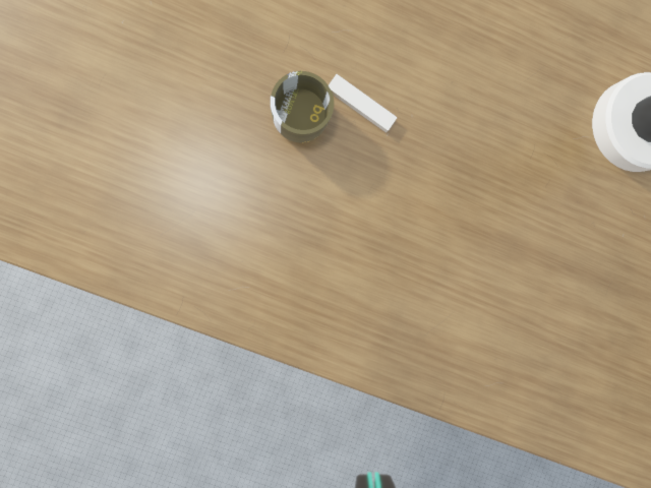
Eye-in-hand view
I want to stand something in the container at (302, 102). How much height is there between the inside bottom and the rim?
Roughly 1.1 inches
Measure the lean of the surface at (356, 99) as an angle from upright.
Roughly 89°
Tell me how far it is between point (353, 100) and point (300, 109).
Roughly 1.9 inches
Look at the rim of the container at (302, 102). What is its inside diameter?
Roughly 1.8 inches
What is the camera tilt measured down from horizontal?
Roughly 84°
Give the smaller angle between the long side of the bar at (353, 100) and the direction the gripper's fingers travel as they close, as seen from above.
Roughly 34°
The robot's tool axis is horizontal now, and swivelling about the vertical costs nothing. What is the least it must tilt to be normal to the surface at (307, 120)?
Roughly 90°
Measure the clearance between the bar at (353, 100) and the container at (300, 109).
Roughly 0.3 inches
